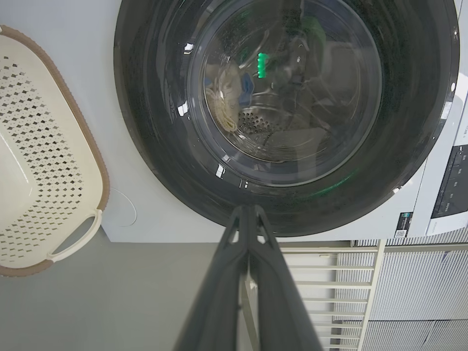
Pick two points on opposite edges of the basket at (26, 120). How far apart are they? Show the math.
Physical size ≈ 30.9 cm
Edges: (26, 36), (26, 275)
Size in pixels = 275 − 36 = 239 px
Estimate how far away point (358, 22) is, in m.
0.309
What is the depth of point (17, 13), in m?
0.342
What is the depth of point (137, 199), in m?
0.491
